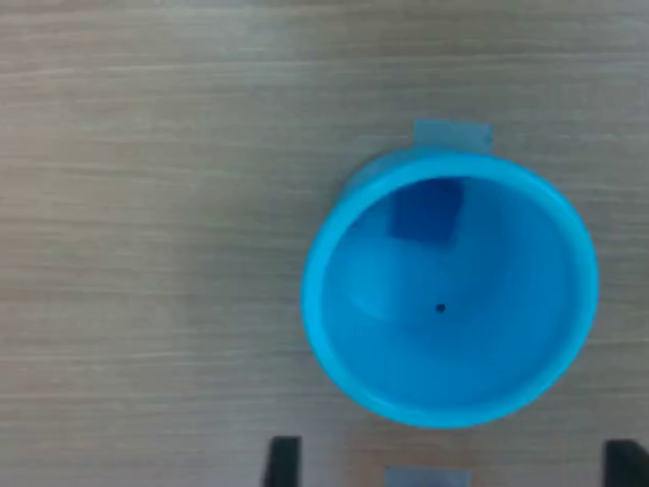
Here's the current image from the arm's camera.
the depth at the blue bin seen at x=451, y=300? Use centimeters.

28.6 cm.

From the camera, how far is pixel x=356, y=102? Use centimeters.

26.2 cm.

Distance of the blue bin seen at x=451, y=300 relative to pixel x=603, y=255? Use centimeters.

7.1 cm.

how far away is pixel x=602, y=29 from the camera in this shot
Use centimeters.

25.2 cm.

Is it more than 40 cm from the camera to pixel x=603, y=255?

Nope.

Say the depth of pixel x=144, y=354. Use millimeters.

300 mm.

